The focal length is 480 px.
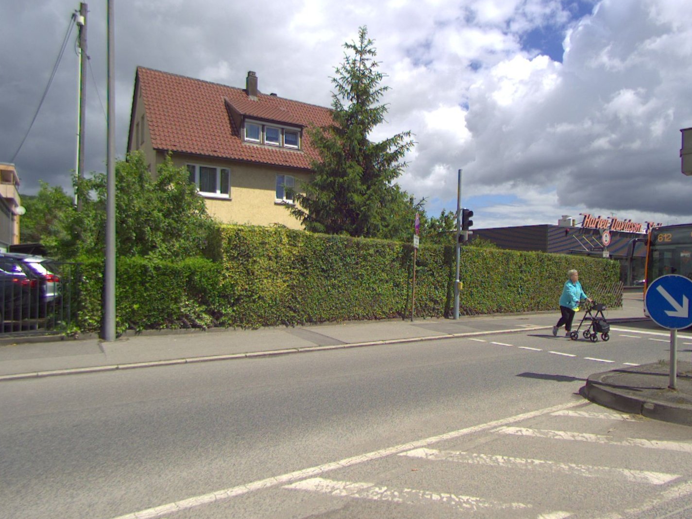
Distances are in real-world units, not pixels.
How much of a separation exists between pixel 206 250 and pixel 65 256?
276 cm

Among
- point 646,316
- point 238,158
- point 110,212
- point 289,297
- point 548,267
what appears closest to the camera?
point 646,316

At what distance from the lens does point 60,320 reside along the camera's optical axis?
29.7 feet

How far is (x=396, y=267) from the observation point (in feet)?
42.6

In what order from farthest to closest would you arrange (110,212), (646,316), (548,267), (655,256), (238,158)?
(238,158) → (548,267) → (655,256) → (110,212) → (646,316)

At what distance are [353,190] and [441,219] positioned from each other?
12500 millimetres

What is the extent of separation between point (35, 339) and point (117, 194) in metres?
3.23

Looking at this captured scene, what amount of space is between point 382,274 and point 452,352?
4398 mm

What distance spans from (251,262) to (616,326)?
981 cm

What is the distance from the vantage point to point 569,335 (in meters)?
10.8

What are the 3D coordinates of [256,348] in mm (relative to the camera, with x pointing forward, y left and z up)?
(8600, 1605, -1533)

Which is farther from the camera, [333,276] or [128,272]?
[333,276]

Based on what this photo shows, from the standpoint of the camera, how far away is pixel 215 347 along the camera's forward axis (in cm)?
851

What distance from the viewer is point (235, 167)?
78.1 ft

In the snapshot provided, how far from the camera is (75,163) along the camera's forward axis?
1011 cm

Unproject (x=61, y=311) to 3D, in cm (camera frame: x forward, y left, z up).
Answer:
(1094, 643, -113)

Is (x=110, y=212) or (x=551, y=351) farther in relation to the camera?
(x=110, y=212)

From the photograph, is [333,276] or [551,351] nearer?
[551,351]

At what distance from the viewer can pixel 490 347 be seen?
8.91m

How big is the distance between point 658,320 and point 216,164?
21.2m

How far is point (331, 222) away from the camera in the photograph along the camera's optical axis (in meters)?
16.4

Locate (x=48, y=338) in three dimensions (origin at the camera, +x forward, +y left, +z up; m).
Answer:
(8.61, 5.29, -1.35)

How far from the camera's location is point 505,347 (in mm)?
9144
